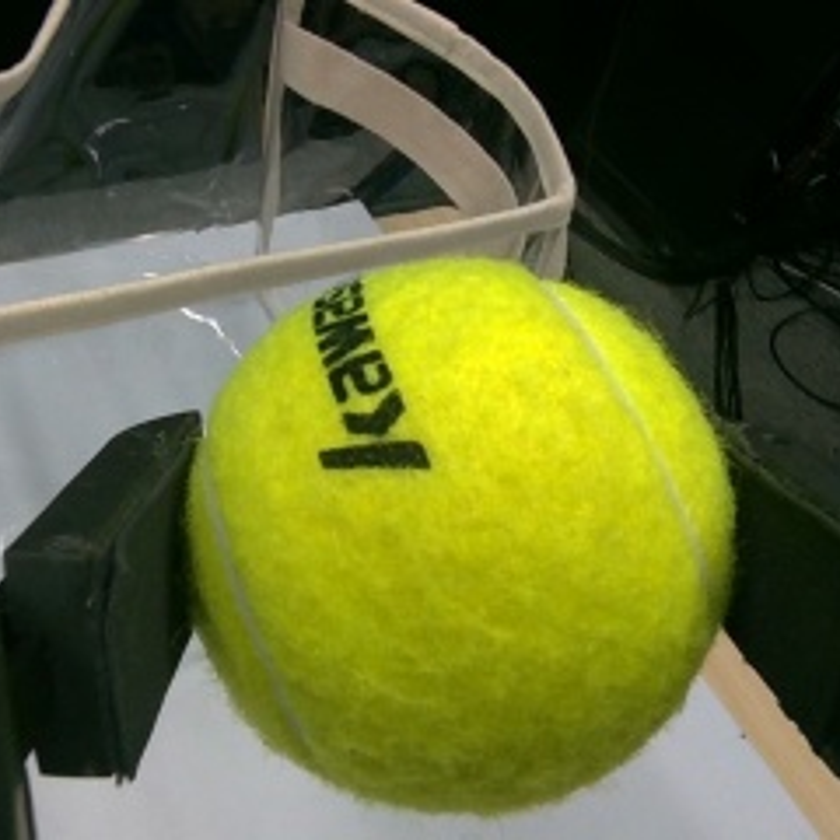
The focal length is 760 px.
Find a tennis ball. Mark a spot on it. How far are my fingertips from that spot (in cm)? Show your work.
Where the fingertips would meet: pixel (443, 463), depth ≈ 11.2 cm
Tennis ball: pixel (463, 509), depth ≈ 6.9 cm
Forward = object depth - fingertip depth = 6.9 - 11.2 = -4.3 cm
Right of the fingertips ≈ -0.2 cm
Down from the fingertips ≈ 0.2 cm
Total distance = √(forward² + right² + down²) = √((-4.3)² + (-0.2)² + 0.2²) = 4.3 cm
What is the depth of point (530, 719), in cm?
7.0
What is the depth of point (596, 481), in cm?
7.1
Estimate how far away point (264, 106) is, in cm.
35.4
